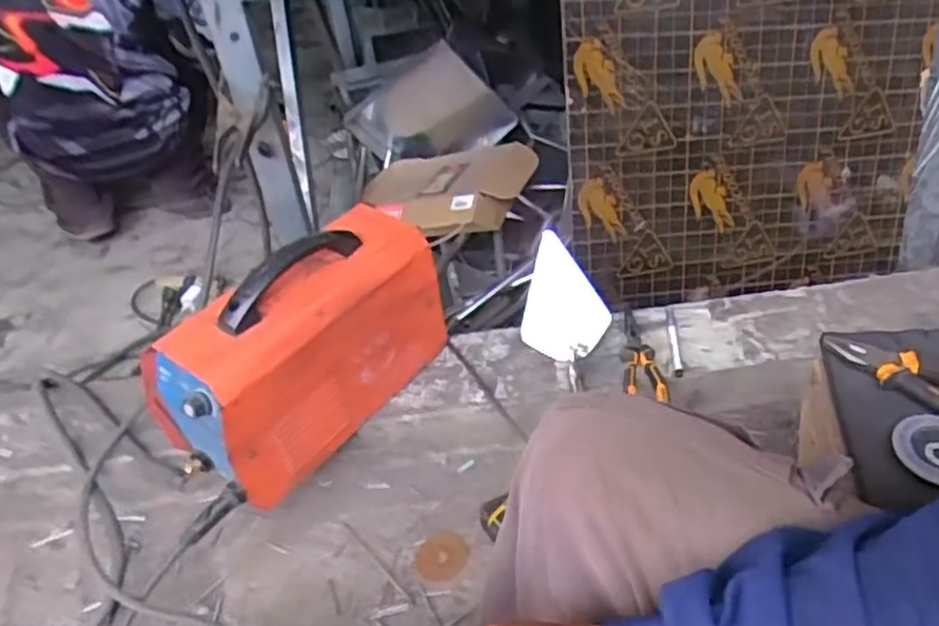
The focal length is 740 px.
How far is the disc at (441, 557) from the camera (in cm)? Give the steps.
Endpoints: (414, 557), (469, 557)
Actual size ≈ 6.8 cm
Size in the image = 469 - 414 = 55 px
Depth = focal length * actual size / size in the image = 740 * 6.8 / 55 = 91.5 cm
